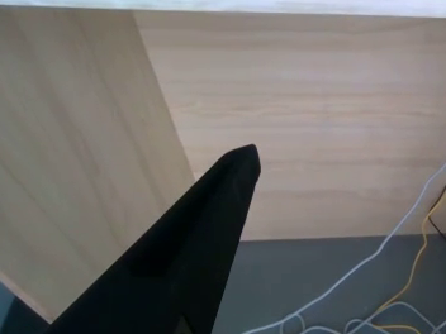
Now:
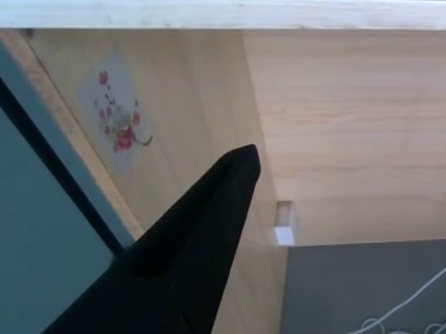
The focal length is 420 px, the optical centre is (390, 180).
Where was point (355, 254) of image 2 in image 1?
[285, 248]
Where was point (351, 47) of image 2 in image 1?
[249, 40]
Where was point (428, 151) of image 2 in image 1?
[346, 146]
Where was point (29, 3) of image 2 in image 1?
out of view
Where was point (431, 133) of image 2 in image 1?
[345, 128]
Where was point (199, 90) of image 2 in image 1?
[58, 76]
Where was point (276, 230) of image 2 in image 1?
hidden
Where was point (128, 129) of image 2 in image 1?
out of view
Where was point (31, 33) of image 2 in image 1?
out of view
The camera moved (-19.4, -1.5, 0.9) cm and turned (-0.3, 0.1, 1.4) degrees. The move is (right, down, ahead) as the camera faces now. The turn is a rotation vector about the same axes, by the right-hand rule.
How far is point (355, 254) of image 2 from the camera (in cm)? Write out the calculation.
In image 1: (285, 248)
Lens distortion: small
Without the rotation = (285, 248) rotated by (0.3, -0.1, -1.4) degrees = (286, 248)
Disparity in x = 286 - 355 = -69 px
Pixels from centre = 286 - 390 = -104 px
Depth = (focal length · move right - pixels from centre · move ahead) / disparity = (420 · (-19.4) - (-104) · 0.9) / (-69) = (-8148 - (-93.6)) / (-69) = -8054.4 / (-69) = 116.7 cm
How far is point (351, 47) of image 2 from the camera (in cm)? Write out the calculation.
In image 1: (249, 40)
Lens distortion: small
Without the rotation = (249, 40) rotated by (0.3, -0.1, -1.4) degrees = (245, 41)
Disparity in x = 245 - 351 = -106 px
Pixels from centre = 245 - 390 = -145 px
Depth = (focal length · move right - pixels from centre · move ahead) / disparity = (420 · (-19.4) - (-145) · 0.9) / (-106) = (-8148 - (-130.5)) / (-106) = -8017.5 / (-106) = 75.6 cm
